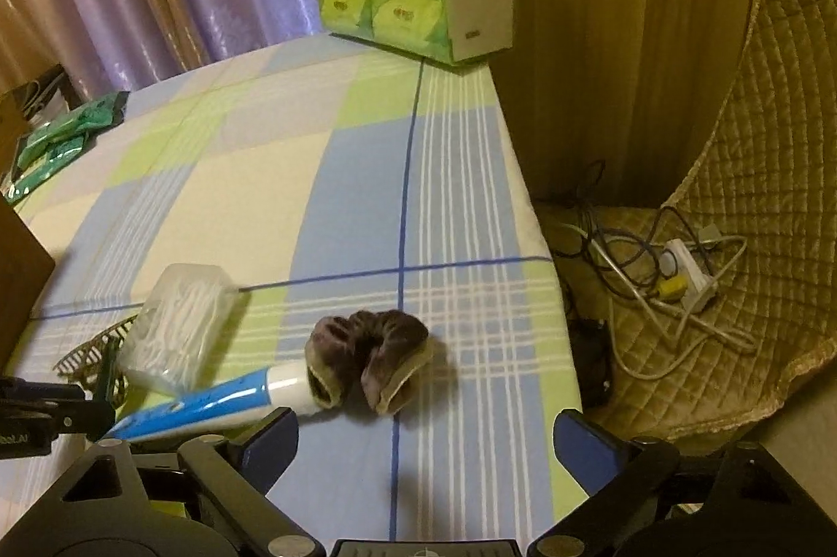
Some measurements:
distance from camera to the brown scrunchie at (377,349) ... 21.5 cm
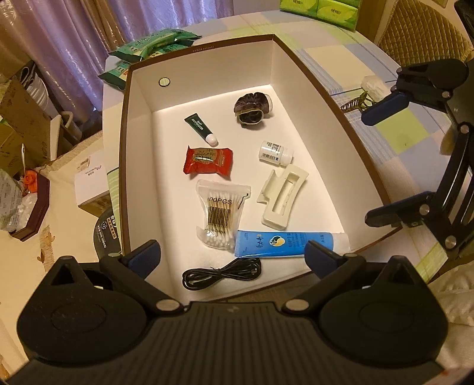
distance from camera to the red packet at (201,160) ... 29.9 cm
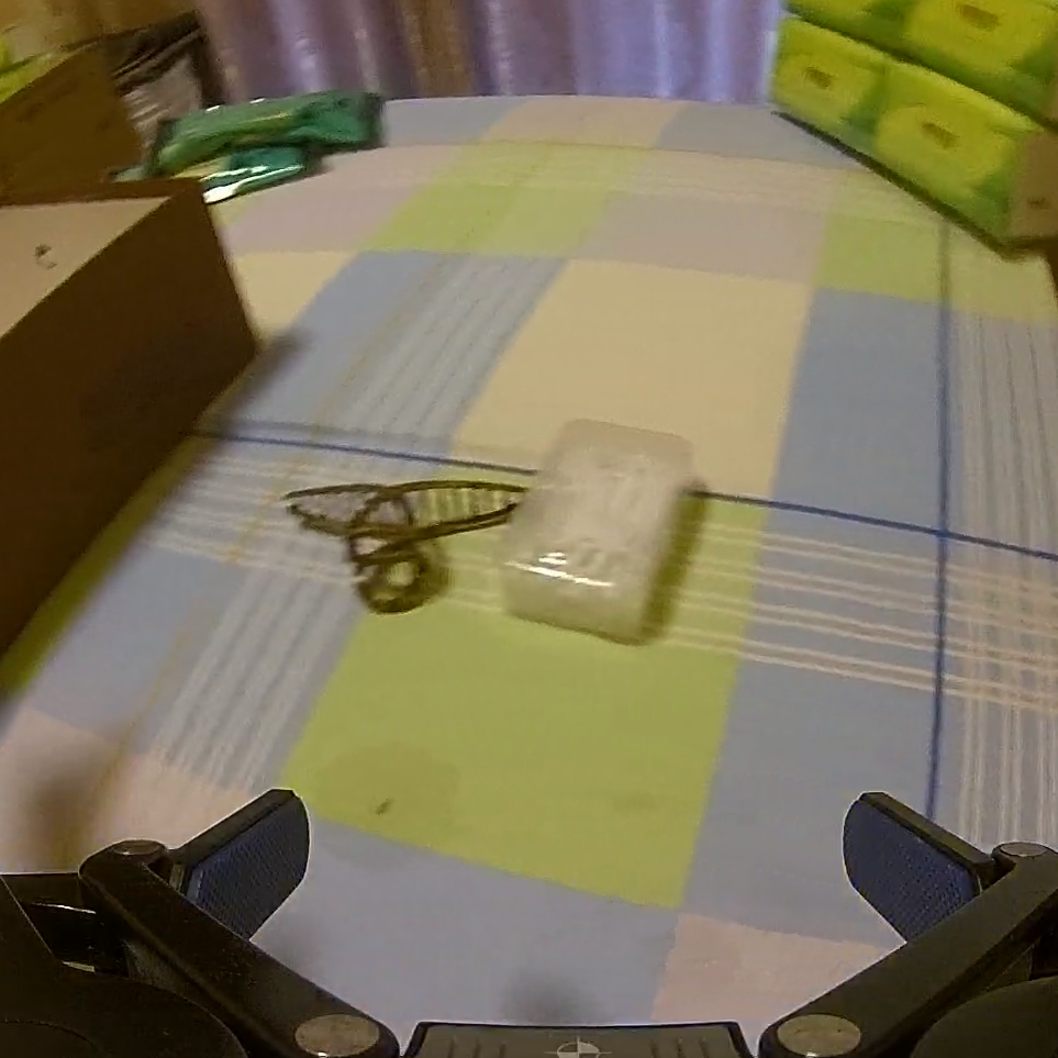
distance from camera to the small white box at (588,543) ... 30.4 cm
